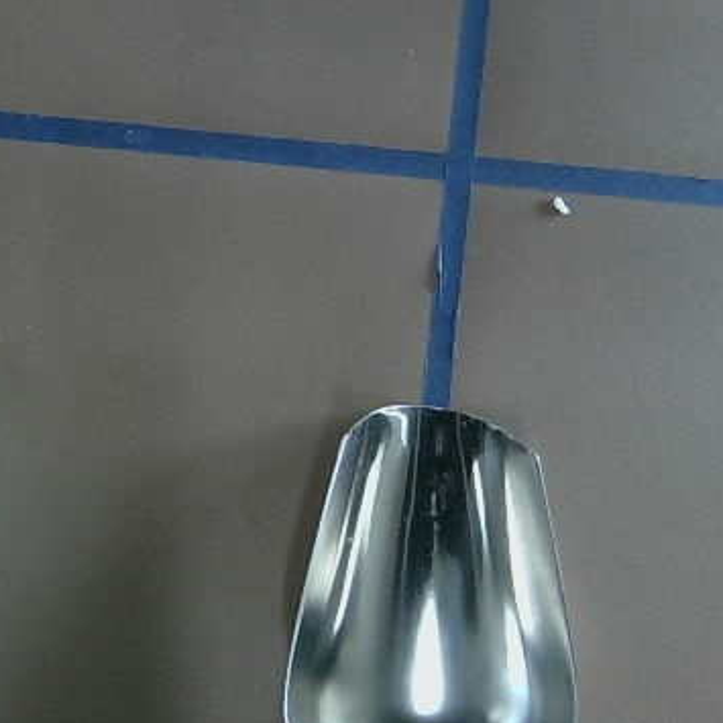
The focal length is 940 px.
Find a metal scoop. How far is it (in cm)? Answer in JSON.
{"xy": [430, 695], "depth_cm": 32.5}
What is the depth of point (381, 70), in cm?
35.3
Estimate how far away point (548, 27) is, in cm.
35.3
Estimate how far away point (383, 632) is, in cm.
32.8
